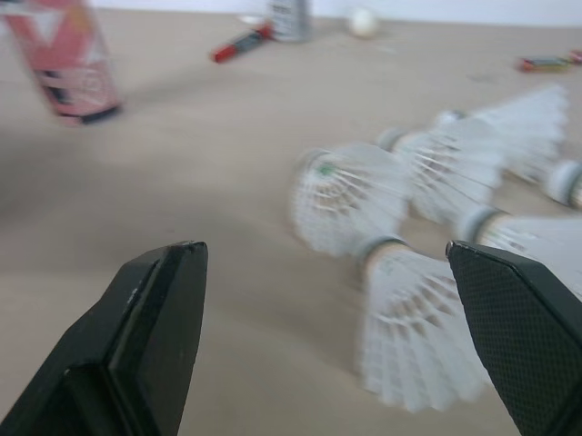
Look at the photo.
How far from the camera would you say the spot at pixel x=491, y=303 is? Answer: Approximately 3.2 in.
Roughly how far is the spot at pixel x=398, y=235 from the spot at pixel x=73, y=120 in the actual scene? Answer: Roughly 12.5 in in a straight line.
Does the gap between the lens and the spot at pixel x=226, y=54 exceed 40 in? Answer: no
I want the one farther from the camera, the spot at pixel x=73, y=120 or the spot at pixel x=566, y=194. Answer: The spot at pixel x=73, y=120, it's more distant.
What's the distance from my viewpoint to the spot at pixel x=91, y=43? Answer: It's 12.2 in away.
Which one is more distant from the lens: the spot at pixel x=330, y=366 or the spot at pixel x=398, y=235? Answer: The more distant is the spot at pixel x=398, y=235.
